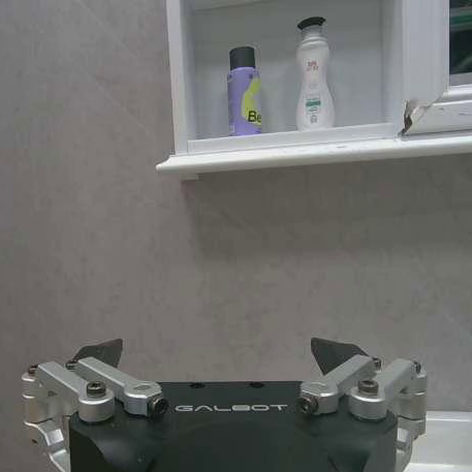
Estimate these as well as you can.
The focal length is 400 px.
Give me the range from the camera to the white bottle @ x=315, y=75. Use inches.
About 19.8 inches
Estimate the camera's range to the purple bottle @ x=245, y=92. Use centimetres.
About 51.7 centimetres
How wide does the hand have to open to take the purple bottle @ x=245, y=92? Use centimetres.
About 4.2 centimetres
